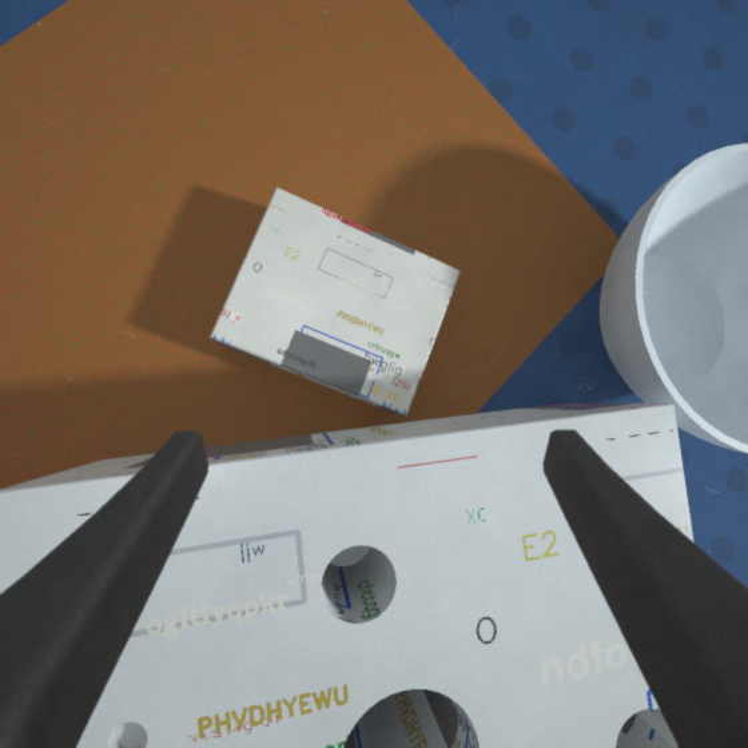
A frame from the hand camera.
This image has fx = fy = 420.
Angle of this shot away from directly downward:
10 degrees
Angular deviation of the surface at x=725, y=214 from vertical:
31 degrees
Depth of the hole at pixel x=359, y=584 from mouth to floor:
45 mm
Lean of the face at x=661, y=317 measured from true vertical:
90 degrees
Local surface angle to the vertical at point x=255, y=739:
90 degrees
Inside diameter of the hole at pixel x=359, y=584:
23 mm
